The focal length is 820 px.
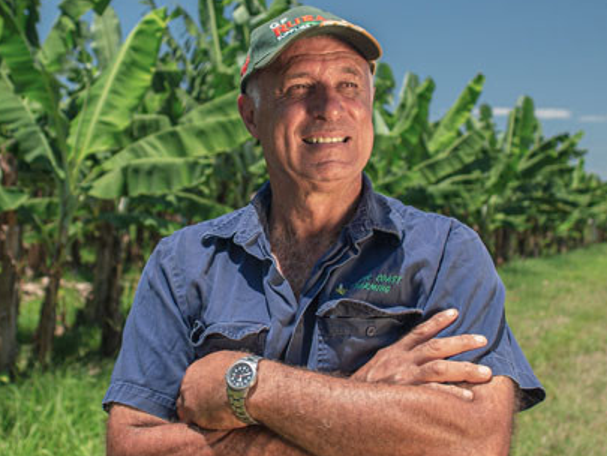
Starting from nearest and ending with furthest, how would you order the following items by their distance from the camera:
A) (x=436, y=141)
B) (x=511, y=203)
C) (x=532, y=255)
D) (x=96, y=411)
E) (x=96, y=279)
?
1. (x=96, y=411)
2. (x=96, y=279)
3. (x=436, y=141)
4. (x=511, y=203)
5. (x=532, y=255)

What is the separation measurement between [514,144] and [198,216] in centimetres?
1084

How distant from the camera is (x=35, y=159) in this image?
7577 millimetres

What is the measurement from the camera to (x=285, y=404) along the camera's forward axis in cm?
155

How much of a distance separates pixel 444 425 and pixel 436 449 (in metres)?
0.04

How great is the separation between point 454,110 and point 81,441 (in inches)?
412

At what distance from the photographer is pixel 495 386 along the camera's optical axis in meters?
1.67

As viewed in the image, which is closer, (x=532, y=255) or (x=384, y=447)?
(x=384, y=447)

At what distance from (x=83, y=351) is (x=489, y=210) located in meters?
15.4

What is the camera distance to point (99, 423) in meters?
5.82

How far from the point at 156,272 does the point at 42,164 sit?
255 inches

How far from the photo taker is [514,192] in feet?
76.0

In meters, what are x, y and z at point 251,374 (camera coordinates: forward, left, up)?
(1.57, 0.10, -0.27)

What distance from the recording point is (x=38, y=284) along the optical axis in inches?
375

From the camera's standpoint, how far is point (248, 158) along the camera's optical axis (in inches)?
415

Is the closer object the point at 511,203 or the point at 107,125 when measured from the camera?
the point at 107,125

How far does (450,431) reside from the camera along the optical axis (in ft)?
5.16

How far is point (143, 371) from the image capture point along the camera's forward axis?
1755mm

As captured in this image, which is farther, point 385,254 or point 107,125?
point 107,125

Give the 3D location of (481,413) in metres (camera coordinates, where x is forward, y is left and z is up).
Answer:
(1.62, -0.33, -0.34)

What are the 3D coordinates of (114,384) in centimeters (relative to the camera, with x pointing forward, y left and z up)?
(176, 41, -33)

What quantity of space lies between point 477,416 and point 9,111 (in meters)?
6.69

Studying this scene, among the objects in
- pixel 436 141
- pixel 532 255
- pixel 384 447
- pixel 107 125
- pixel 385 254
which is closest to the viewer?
pixel 384 447
